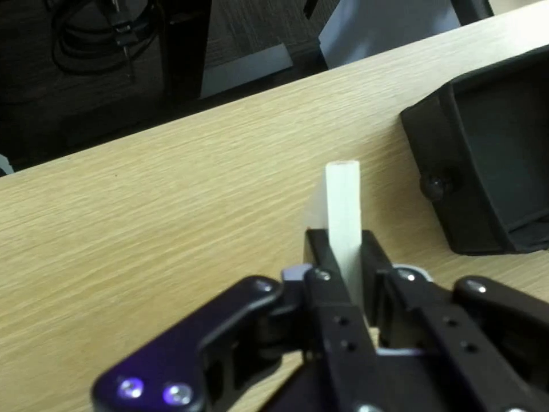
I'd like to know the distance between the spot at pixel column 262, row 239 and the spot at pixel column 245, row 323.
A) 0.224 m
B) 0.328 m
C) 0.481 m
A
Tell me the depth offset from the spot at pixel column 159, row 359 to the spot at pixel column 166, row 296.
A) 0.218 m
B) 0.430 m
C) 0.847 m
A
What distance is the spot at pixel column 245, row 323 from the camera at?
A) 0.055 m
B) 0.105 m
B
So how far is the spot at pixel column 435, row 213 from the spot at pixel column 359, row 33?
A) 0.377 m
B) 0.768 m
B
how far away is the spot at pixel column 359, row 33 from the camera in this shot
A) 1.005 m
B) 1.583 m
C) 0.638 m
A
